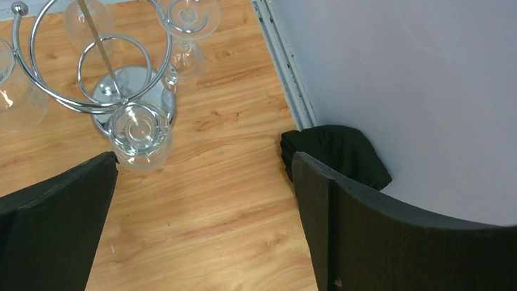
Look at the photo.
By how much, and which way, is the black cloth at (x=338, y=145) off to the side of the gripper (cm)?
20.7 centimetres to the right
What is the forward (approach-axis) distance from the jaw tips to the black cloth at (x=338, y=145) (cm)?
21.0 centimetres
